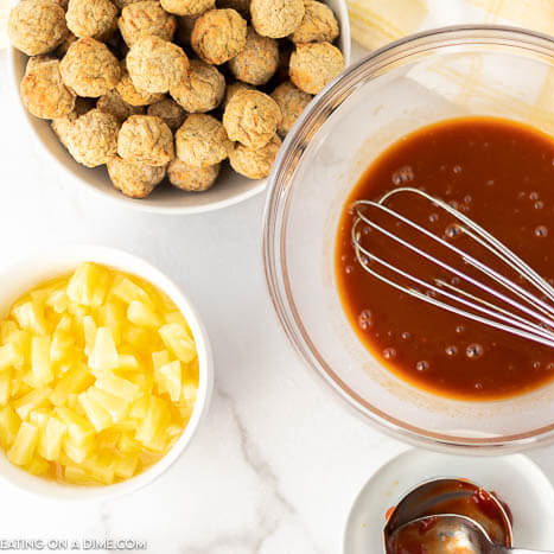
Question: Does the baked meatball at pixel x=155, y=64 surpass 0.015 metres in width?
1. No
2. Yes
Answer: 2

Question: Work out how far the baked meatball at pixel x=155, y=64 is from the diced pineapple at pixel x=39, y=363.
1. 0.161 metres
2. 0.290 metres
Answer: 1

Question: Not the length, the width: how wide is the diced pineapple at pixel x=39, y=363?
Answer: 0.010 metres

